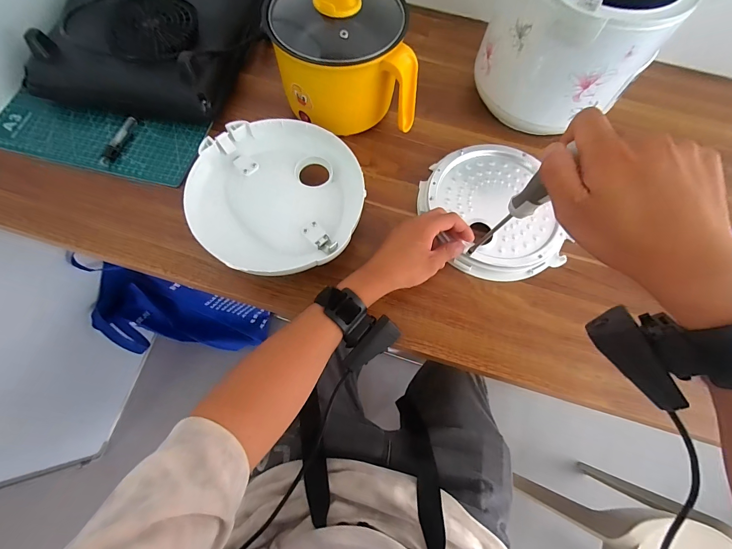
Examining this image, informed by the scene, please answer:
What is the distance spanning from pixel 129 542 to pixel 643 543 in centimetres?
75.5

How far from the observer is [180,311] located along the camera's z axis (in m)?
0.933

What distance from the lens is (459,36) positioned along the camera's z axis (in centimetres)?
58.2

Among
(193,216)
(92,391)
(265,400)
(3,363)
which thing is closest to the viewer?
(265,400)

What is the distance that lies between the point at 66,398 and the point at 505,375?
44.37 inches

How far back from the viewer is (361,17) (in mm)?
450

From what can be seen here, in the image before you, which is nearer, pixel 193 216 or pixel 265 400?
pixel 265 400

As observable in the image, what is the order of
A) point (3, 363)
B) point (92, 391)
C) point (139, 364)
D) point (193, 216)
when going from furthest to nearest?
point (139, 364) → point (92, 391) → point (3, 363) → point (193, 216)

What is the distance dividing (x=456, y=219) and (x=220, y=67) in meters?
0.409

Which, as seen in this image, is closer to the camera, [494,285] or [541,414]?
[494,285]

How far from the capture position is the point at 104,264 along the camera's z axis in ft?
2.522

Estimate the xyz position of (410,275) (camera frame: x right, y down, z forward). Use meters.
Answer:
(0.050, 0.001, 0.366)

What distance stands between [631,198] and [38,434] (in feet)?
4.264

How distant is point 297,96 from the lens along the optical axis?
17.10 inches

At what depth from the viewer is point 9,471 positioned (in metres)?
0.832

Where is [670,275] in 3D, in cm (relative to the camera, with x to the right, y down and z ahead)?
(17.3, 0.1, 18.8)

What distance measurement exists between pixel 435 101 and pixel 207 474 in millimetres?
556

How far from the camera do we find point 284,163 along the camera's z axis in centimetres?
42.7

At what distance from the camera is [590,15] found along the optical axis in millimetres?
341

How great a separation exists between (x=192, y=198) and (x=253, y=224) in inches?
2.93

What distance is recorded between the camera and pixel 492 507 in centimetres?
45.8

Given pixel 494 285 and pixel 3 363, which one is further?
pixel 3 363

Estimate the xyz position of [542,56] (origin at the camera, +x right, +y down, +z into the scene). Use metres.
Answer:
(0.210, -0.260, 0.395)
